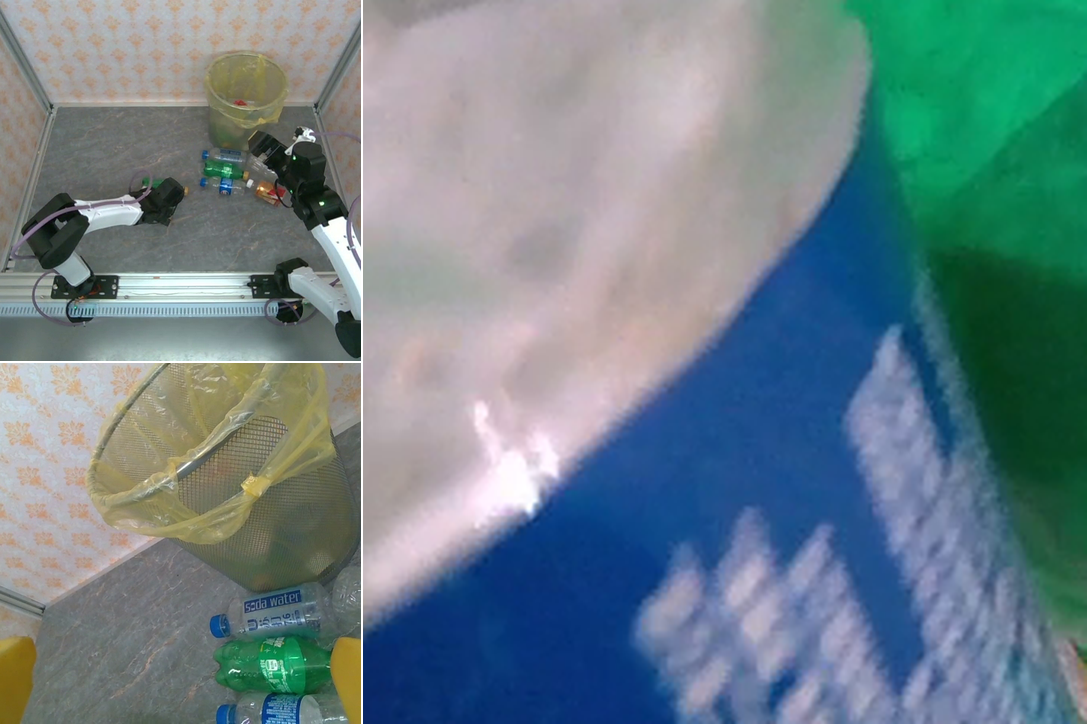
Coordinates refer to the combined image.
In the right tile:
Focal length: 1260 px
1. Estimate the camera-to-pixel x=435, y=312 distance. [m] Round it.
From where the picture was taken, pixel x=435, y=312 is about 0.04 metres away.
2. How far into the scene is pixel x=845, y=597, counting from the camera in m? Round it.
In this image, the depth of pixel x=845, y=597 is roughly 0.05 metres.
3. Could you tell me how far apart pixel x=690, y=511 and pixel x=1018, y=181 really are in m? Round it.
Measured point to point, pixel x=690, y=511 and pixel x=1018, y=181 are 0.02 metres apart.
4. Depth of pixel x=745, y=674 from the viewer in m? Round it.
The distance between the lens and pixel x=745, y=674 is 0.05 metres.
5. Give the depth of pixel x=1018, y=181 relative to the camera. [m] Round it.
Seen from the camera, pixel x=1018, y=181 lies at a depth of 0.06 metres.
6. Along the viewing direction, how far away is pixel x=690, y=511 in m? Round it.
From the lens, pixel x=690, y=511 is about 0.05 metres away.
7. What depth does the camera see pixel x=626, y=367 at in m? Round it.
From the viewpoint of this photo, pixel x=626, y=367 is 0.05 metres away.
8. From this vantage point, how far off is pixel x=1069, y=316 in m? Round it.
Along the camera's viewing axis, pixel x=1069, y=316 is 0.06 metres out.
